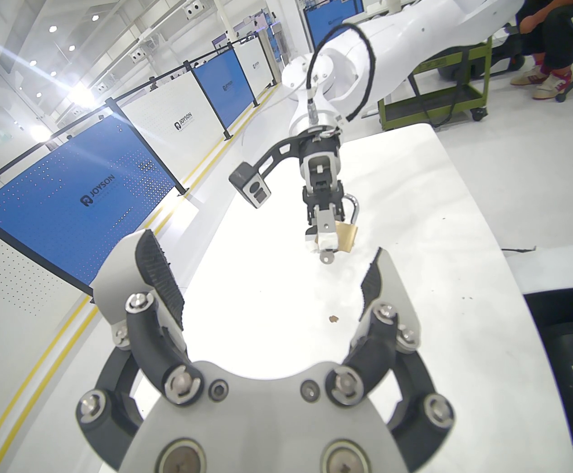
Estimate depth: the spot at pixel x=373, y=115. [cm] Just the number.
210.7
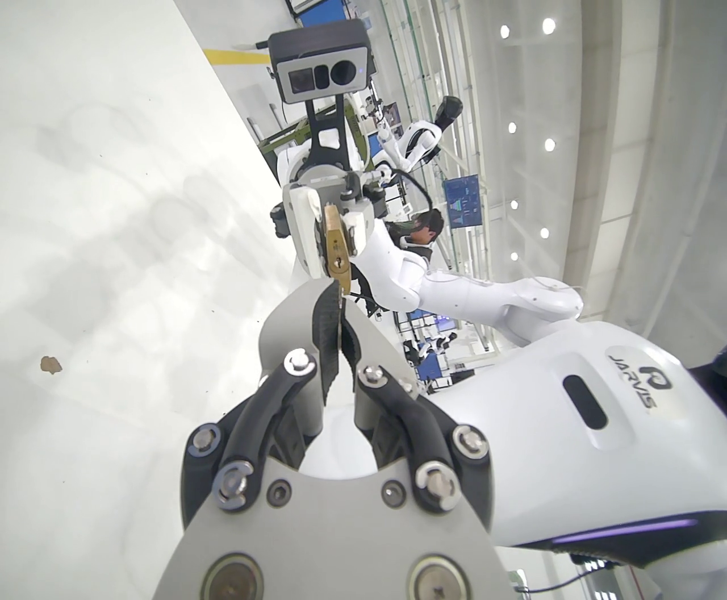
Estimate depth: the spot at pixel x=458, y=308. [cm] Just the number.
52.9
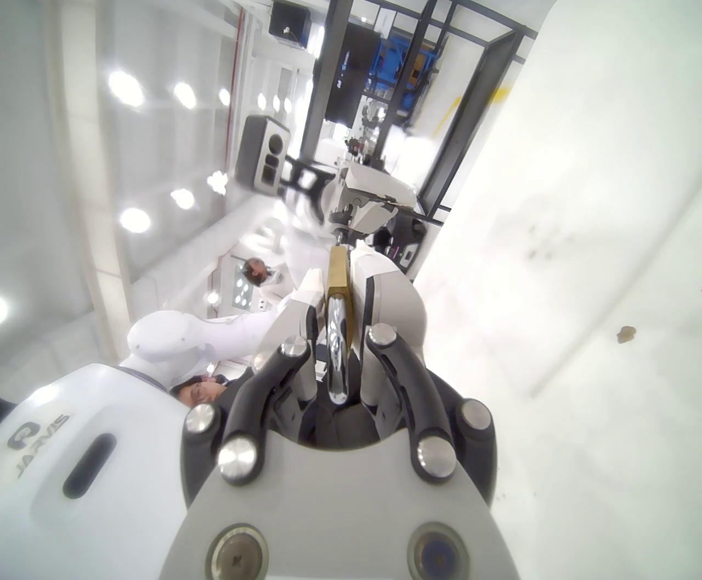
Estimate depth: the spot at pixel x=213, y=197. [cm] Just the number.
467.5
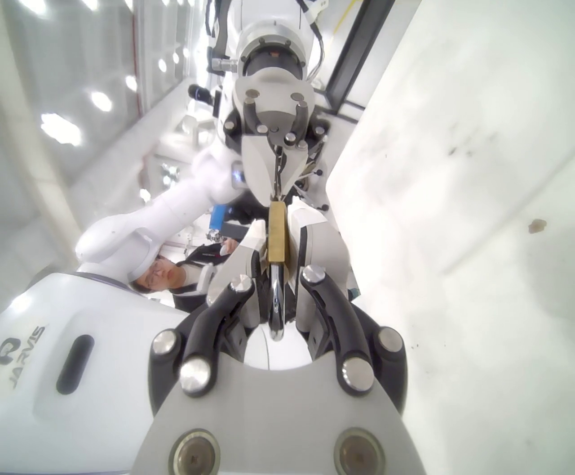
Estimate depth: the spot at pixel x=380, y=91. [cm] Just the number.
43.7
